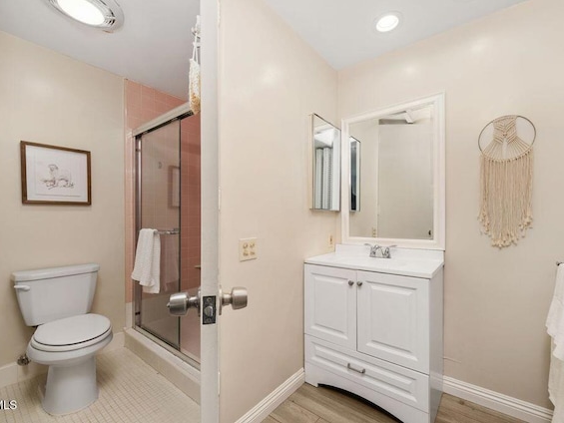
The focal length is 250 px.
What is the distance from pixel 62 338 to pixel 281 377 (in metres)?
1.17

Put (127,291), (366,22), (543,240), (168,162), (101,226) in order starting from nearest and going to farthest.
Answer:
1. (101,226)
2. (127,291)
3. (543,240)
4. (366,22)
5. (168,162)

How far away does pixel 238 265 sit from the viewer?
135cm

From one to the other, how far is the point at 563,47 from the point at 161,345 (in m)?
2.85

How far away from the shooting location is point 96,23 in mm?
1111

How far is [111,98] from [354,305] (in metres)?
1.60

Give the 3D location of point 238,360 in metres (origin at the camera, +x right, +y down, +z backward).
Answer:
(-0.23, 0.78, -1.35)

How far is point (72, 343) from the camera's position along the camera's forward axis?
105cm

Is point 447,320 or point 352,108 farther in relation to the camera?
point 352,108

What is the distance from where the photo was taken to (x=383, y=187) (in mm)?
1962

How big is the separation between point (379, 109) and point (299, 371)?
79.1 inches

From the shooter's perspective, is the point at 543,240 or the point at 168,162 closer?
the point at 543,240

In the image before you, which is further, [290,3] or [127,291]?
[290,3]

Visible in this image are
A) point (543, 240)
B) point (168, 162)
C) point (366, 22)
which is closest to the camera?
point (543, 240)

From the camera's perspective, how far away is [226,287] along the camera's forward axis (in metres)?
1.28

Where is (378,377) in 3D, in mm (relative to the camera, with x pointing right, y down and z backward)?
(570, 970, -1454)

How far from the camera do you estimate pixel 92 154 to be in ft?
3.03

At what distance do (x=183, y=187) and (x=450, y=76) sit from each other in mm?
2036

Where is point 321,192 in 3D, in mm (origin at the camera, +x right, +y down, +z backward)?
(313, -149, -1930)

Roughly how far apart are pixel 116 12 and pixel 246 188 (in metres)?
0.98

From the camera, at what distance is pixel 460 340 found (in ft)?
5.24

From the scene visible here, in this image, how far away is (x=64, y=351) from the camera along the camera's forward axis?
1.00m

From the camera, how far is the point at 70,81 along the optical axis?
86cm
